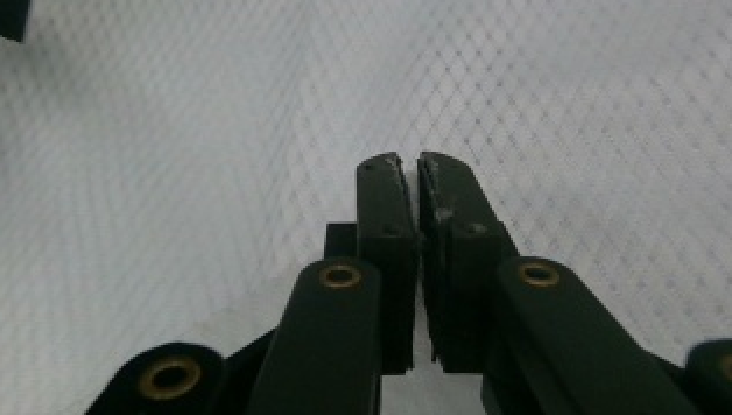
Tell me if the surface at x=423, y=164 is farther away than the surface at x=597, y=238. Yes or no?
No.
For the surface at x=329, y=103 and the surface at x=567, y=285, whose distance to the camera is larger?
The surface at x=329, y=103.
Would you say the surface at x=145, y=276 or the surface at x=26, y=96 is farther from the camera?
The surface at x=26, y=96.
Depth reading at the surface at x=96, y=220? Measure in inches.
6.7 inches.
If you measured straight from the surface at x=26, y=96 to the surface at x=329, y=103 with a ruler, what would you get? Measure in inches.
5.0 inches.
